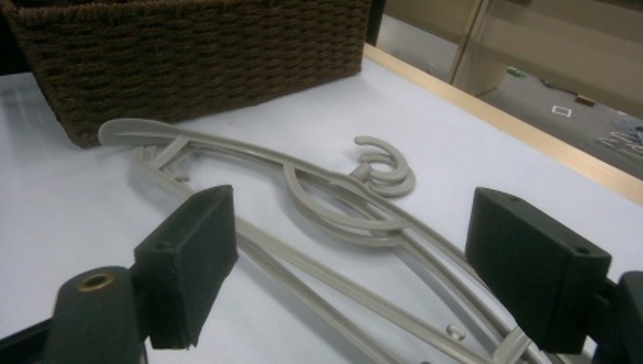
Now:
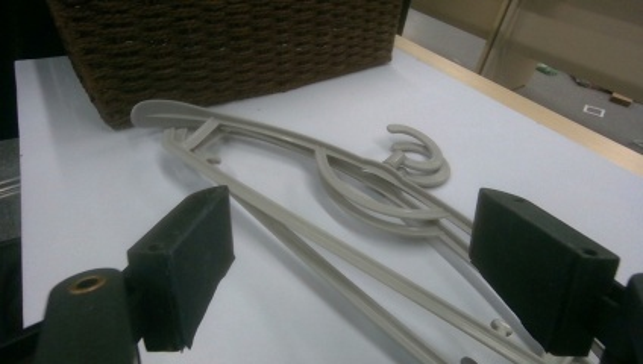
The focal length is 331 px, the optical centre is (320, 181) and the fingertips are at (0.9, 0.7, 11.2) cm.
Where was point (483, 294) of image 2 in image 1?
[444, 300]
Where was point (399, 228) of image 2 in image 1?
[365, 239]
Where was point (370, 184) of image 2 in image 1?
[338, 196]
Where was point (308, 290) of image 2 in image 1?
[276, 304]
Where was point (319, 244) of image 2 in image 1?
[286, 260]
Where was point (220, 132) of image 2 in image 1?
[190, 149]
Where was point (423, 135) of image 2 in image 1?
[390, 146]
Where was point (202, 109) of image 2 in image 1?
[171, 127]
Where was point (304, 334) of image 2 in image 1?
[272, 347]
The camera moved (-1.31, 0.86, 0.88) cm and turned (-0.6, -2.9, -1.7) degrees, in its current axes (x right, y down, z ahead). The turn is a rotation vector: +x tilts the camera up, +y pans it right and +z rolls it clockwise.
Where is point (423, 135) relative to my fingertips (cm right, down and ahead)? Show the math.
Match in image 1: (390, 146)
Lens distortion: small, but the parallax is too slight for a reliable depth
Depth ≈ 33.0 cm
Right of the camera = (x − centre x) × depth ÷ focal length = (423 − 320) × 33.0 ÷ 331 = 10.3 cm
Down from the camera = (y − centre y) × depth ÷ focal length = (135 − 181) × 33.0 ÷ 331 = -4.6 cm
Offset = (right, down, depth) − fingertips = (10.3, -4.6, 33.0) − (0.9, 0.7, 11.2) = (9.4, -5.3, 21.8) cm
Between the fingers? no
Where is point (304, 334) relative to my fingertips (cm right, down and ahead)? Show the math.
Match in image 1: (272, 347)
Lens distortion: small
Corrected for the turn = (272, 347) rotated by (0.6, 2.9, 1.7) degrees = (284, 340)
Disparity in x = 284 − 304 = -20 px
Pixels from centre = 284 − 320 = -36 px
Depth = (focal length × move right − pixels from centre × move ahead) ÷ disparity = (331 × (-1.31) − (-36) × 0.88) ÷ (-20) = (-433.61 − (-31.68)) ÷ (-20) = -401.93 ÷ (-20) = 20.1 cm
Right of the camera = (x − centre x) × depth ÷ focal length = (304 − 320) × 20.1 ÷ 331 = -1.0 cm
Down from the camera = (y − centre y) × depth ÷ focal length = (334 − 181) × 20.1 ÷ 331 = 9.3 cm
Offset = (right, down, depth) − fingertips = (-1.0, 9.3, 20.1) − (0.9, 0.7, 11.2) = (-1.9, 8.6, 8.9) cm
Between the fingers? no
